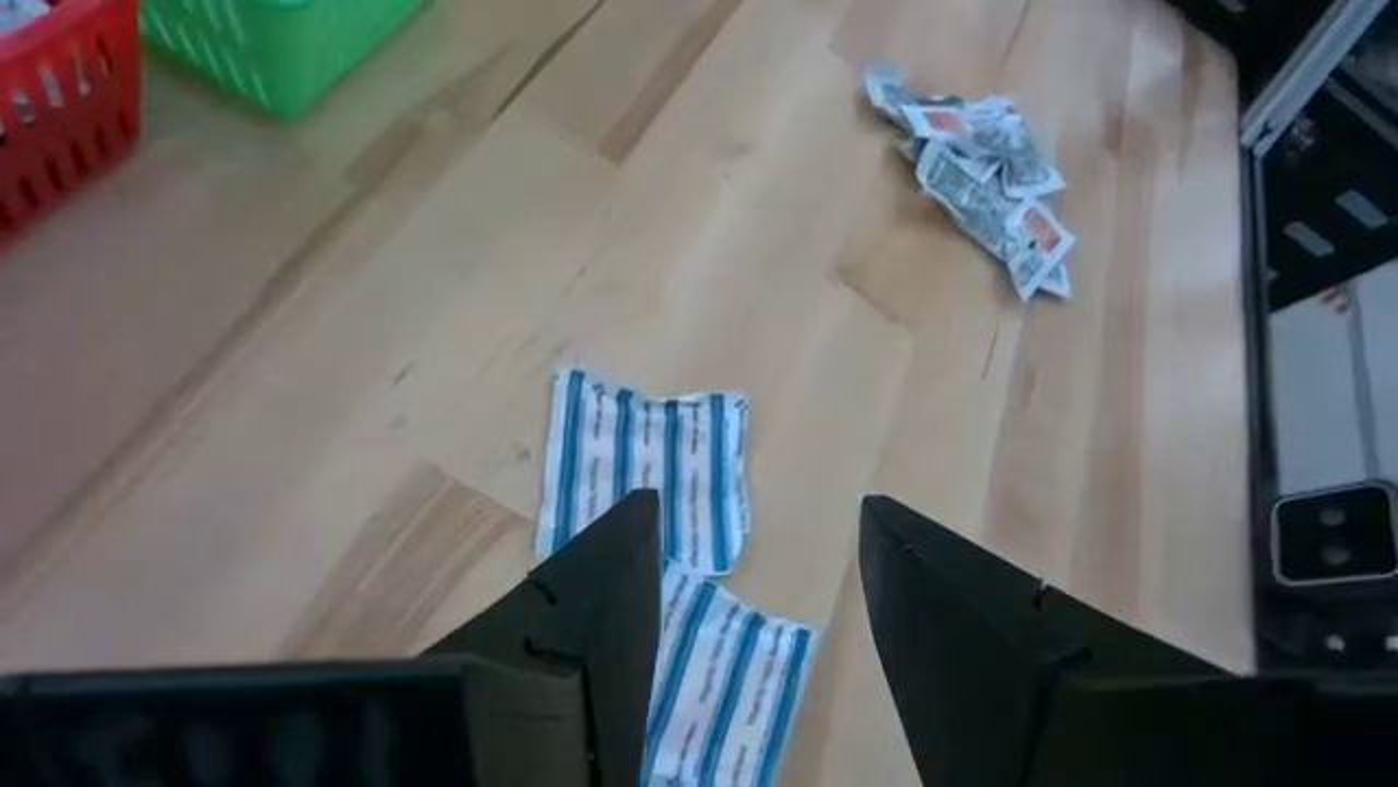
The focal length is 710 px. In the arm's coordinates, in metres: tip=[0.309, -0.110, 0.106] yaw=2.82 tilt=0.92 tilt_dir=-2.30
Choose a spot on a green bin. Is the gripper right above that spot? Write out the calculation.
Green bin: pixel (274, 47)
Spot straight below the gripper: (574, 623)
Offset right in the image ≈ -0.100 m
Offset up in the image ≈ 0.127 m
Image right, in the arm's axes = (cos(yaw), sin(yaw)) = (cos(2.82), sin(2.82)) = (-0.949, 0.316)
Image up, in the arm's axes = (-sin(yaw), cos(yaw)) = (-0.316, -0.949)
Move = offset right × image right + offset up × image up = -0.100 × (-0.949, 0.316) + 0.127 × (-0.316, -0.949) = (0.055, -0.152) m
Target = tip + move = (0.309, -0.110) + (0.055, -0.152) = (0.364, -0.262) m
Distance to move = √(0.055² + (-0.152)²) = 0.162 m
Lined up (within 0.02 m)? 0.162 ≥ 0.02, so no
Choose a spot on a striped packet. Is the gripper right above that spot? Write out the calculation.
Striped packet: pixel (634, 440)
Spot straight below the gripper: (574, 623)
Offset right in the image ≈ 0.014 m
Offset up in the image ≈ 0.054 m
Image right, in the arm's axes = (cos(yaw), sin(yaw)) = (cos(2.82), sin(2.82)) = (-0.949, 0.316)
Image up, in the arm's axes = (-sin(yaw), cos(yaw)) = (-0.316, -0.949)
Move = offset right × image right + offset up × image up = 0.014 × (-0.949, 0.316) + 0.054 × (-0.316, -0.949) = (-0.030, -0.047) m
Target = tip + move = (0.309, -0.110) + (-0.030, -0.047) = (0.279, -0.157) m
Distance to move = √((-0.030)² + (-0.047)²) = 0.056 m
Lined up (within 0.02 m)? 0.056 ≥ 0.02, so no
